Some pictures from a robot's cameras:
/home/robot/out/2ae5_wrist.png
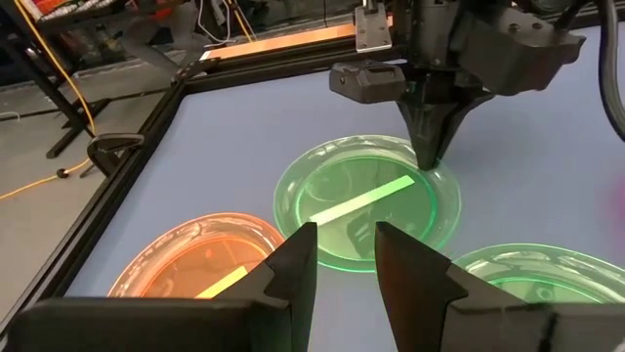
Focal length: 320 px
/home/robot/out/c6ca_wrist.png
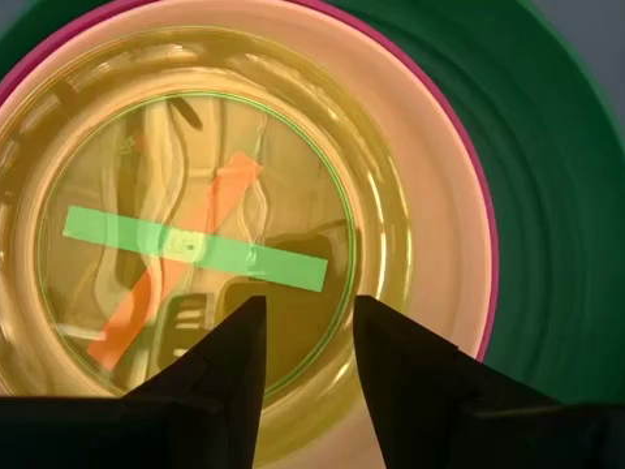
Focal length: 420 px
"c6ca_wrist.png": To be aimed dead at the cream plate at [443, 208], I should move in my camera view up.
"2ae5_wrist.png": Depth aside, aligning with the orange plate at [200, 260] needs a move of 107 mm to the left and 100 mm down.
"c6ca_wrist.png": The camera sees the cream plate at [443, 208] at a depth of 149 mm.
